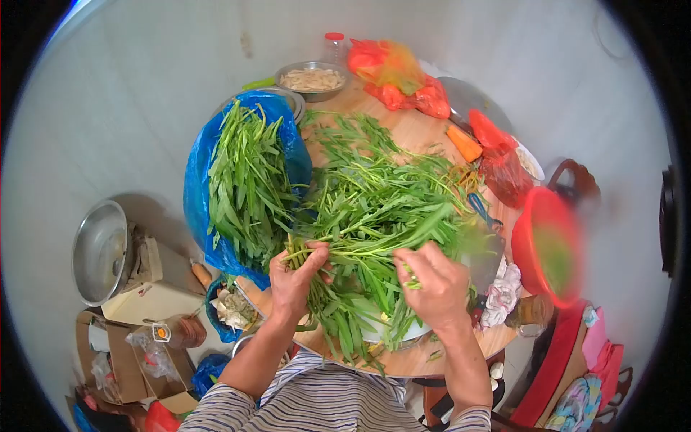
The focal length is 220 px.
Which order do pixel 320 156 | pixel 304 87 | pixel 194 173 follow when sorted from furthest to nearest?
pixel 304 87 → pixel 320 156 → pixel 194 173

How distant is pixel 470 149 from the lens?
63.0cm

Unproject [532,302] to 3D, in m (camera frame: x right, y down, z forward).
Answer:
(0.459, 0.194, 0.344)

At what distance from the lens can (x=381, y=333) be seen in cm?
38.4

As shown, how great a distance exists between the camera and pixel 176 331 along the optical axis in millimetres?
744

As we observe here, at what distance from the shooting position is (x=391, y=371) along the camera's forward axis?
0.38 m

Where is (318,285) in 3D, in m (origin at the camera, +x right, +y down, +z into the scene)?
(-0.031, 0.101, 0.333)

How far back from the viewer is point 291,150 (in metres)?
0.45

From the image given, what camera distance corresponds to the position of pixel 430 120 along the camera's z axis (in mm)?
726

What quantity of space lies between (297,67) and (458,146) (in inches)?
27.86

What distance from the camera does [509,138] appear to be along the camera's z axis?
550 millimetres

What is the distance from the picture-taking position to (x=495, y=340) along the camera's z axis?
0.41 metres

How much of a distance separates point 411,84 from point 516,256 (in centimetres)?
67.2

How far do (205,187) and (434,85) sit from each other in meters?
0.89

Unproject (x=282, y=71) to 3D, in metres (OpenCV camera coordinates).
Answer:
(-0.221, -0.587, 0.711)

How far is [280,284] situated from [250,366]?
0.571ft

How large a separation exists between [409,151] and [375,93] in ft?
0.98

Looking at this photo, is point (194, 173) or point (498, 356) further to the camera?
point (498, 356)

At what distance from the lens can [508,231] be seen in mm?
537

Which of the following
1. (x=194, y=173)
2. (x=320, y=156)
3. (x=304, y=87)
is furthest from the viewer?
(x=304, y=87)

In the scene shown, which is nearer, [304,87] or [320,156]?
[320,156]

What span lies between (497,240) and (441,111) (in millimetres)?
512
